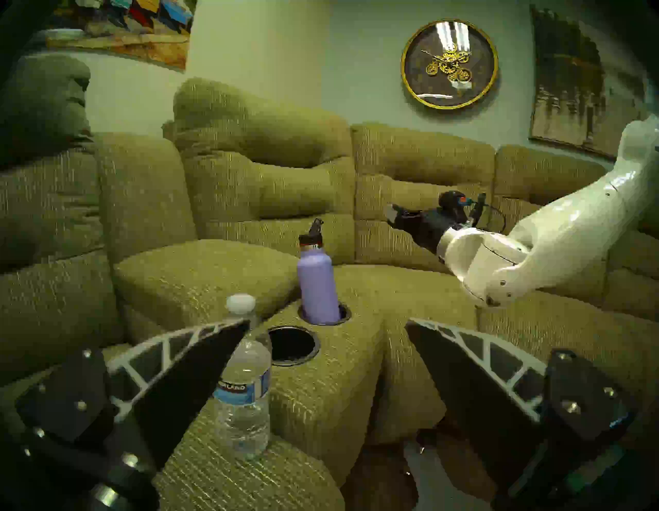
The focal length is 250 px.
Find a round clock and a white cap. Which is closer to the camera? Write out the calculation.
Round clock: at (449, 62), depth ≈ 133.9 cm
White cap: at (239, 304), depth ≈ 23.5 cm
Compare the depths: 23.5 < 133.9
Closer to the camera: white cap
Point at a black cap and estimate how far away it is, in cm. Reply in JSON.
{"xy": [314, 238], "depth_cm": 49.6}
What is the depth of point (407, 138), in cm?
112.0
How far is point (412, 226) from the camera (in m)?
0.455
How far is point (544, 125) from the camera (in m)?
1.184
